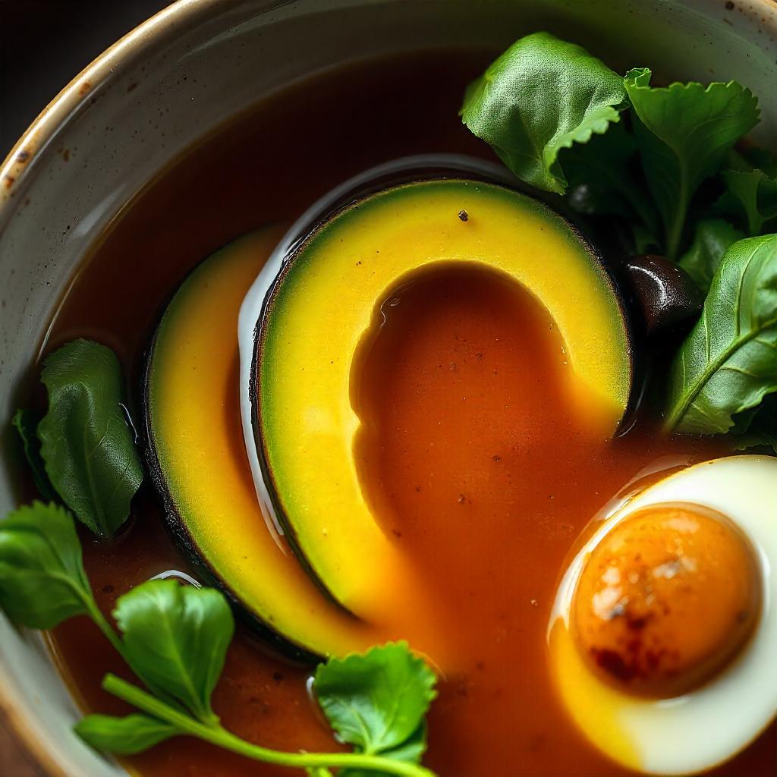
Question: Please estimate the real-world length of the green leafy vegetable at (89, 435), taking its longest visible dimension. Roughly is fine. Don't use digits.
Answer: Thirty-four millimetres

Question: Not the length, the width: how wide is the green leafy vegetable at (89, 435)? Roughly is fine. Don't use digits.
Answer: Fifteen millimetres

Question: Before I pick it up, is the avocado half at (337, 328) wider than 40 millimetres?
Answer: Yes

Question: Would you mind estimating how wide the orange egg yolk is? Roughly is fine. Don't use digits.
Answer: Thirty-four millimetres

